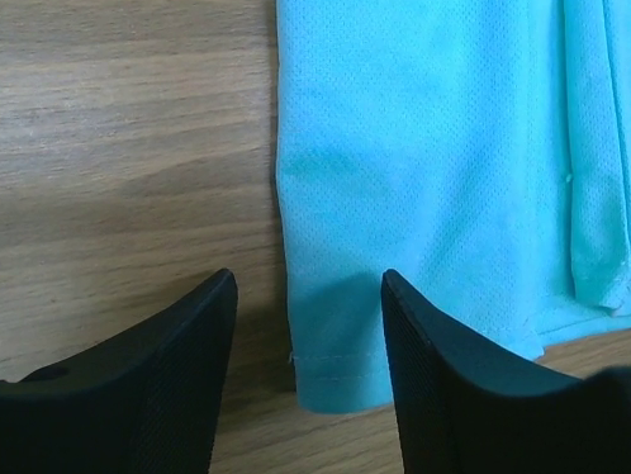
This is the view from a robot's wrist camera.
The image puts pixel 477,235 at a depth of 167 mm.
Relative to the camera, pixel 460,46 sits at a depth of 164 mm.
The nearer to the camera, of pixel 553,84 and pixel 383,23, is pixel 383,23.
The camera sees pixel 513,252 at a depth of 171 mm.
